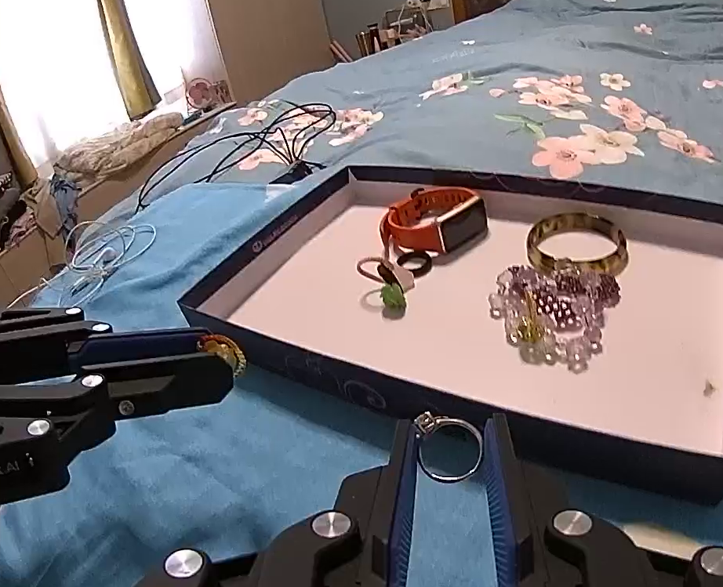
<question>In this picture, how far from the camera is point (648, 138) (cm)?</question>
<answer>It's 52.7 cm away.</answer>
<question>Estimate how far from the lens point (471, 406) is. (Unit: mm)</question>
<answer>The depth is 171 mm.</answer>
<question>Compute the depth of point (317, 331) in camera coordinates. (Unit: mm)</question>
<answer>Point (317, 331) sits about 276 mm away.</answer>
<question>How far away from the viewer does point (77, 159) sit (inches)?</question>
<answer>The camera is 76.2 in from point (77, 159).</answer>
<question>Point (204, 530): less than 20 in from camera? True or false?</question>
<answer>True.</answer>
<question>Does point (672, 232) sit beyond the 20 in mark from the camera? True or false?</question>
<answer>False.</answer>
